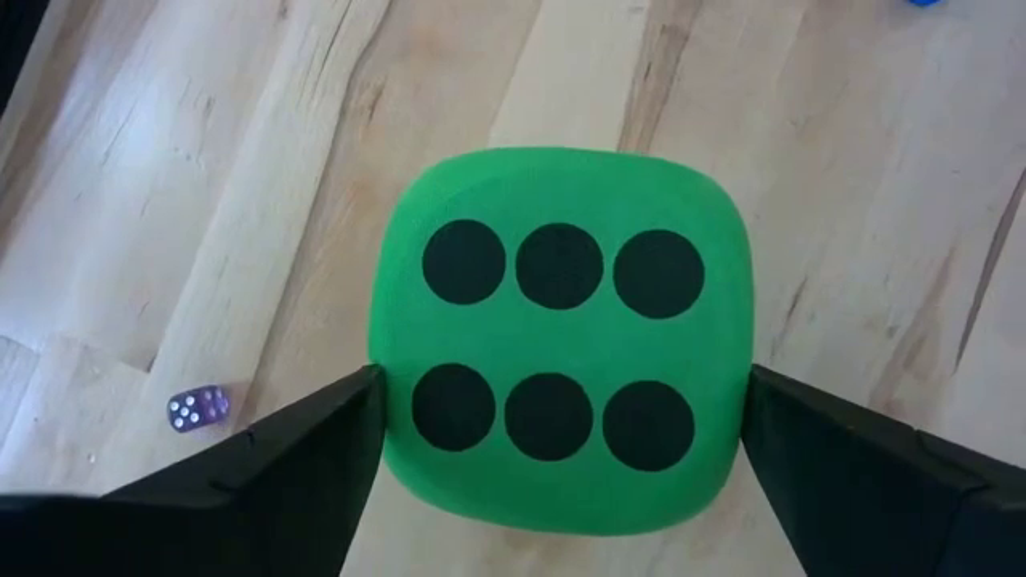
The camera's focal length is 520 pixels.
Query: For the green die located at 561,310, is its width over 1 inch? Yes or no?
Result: yes
